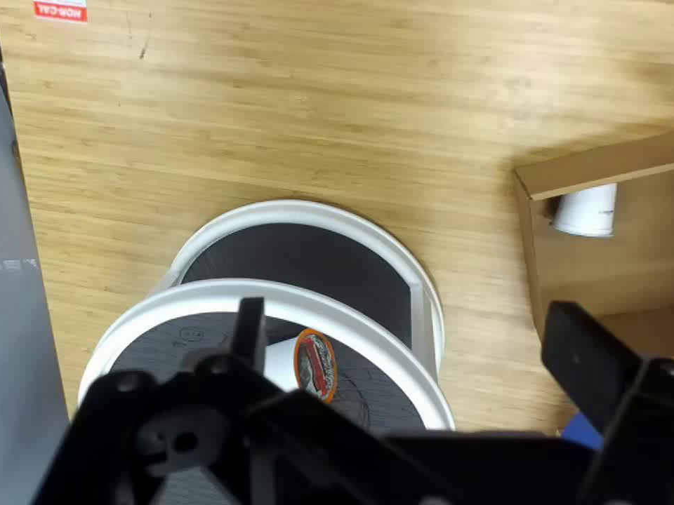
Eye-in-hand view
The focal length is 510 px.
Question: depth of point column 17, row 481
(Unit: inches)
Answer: 44.0 inches

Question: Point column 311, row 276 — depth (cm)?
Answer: 49.5 centimetres

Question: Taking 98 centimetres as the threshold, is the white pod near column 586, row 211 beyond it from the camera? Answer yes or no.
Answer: No

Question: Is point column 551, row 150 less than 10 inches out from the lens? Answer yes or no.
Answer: No

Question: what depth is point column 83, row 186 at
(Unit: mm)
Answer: 518 millimetres

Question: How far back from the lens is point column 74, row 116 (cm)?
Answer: 48.7 centimetres

